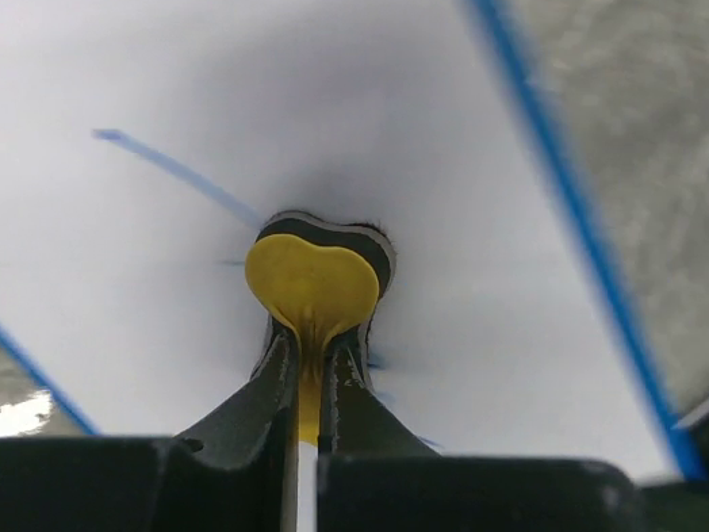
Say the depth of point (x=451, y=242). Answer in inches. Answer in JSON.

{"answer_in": 5.8}

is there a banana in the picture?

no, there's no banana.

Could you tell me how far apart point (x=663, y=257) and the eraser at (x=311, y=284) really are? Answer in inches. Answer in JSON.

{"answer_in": 13.5}

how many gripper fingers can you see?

there are two gripper fingers.

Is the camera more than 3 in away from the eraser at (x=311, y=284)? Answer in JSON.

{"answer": true}

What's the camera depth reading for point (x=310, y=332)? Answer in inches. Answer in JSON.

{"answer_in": 5.3}

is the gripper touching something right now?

yes, its dark fingers are closed on a yellow and dark object.

